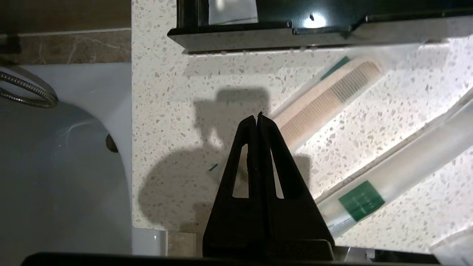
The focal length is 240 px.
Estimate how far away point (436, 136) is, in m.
0.183
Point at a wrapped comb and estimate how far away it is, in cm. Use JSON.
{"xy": [325, 100], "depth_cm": 19.9}
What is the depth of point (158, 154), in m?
0.231
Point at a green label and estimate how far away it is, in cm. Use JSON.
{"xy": [362, 201], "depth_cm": 18.7}
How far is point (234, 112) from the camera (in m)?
0.216
